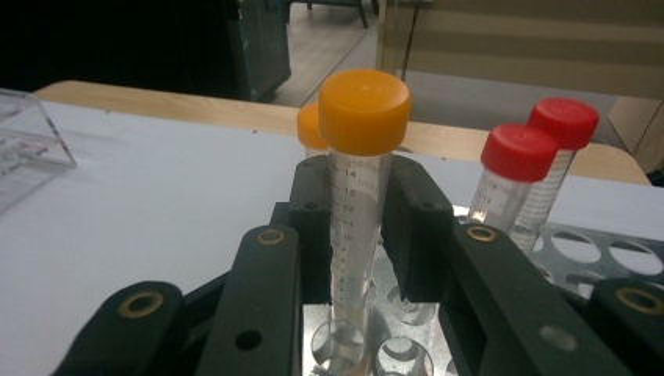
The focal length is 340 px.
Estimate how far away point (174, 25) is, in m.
1.218
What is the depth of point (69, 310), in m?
0.211
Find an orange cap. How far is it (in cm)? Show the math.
Position in the image: (365, 96)
Endpoints: (320, 112), (407, 112)
Apparent size = 407 - 320 = 87 px
True size ≈ 1.9 cm
Distance = focal length · true size / apparent size = 340 · 1.9 / 87 = 7.4 cm
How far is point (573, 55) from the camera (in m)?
1.209
